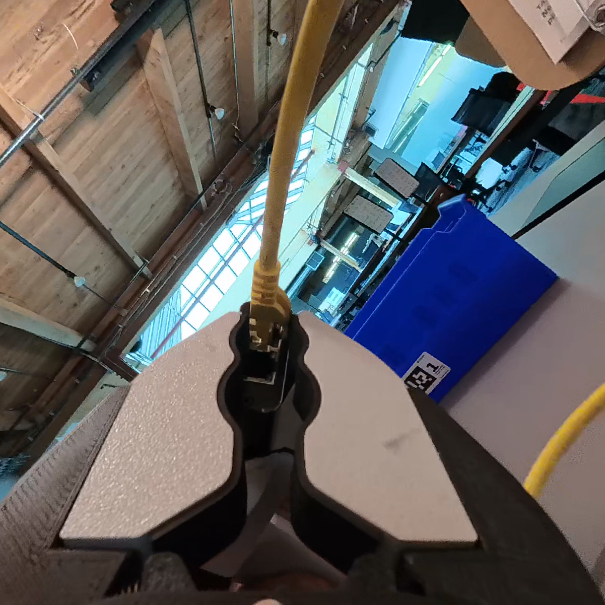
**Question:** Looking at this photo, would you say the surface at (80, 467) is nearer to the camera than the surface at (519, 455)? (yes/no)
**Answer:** Yes.

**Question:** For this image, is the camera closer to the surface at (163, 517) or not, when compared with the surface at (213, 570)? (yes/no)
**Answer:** Yes.

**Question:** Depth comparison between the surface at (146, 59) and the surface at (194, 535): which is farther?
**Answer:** The surface at (146, 59).

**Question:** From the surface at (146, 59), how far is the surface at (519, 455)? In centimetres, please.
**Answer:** 419.9cm.

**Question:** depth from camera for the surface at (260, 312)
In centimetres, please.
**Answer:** 12.8cm.

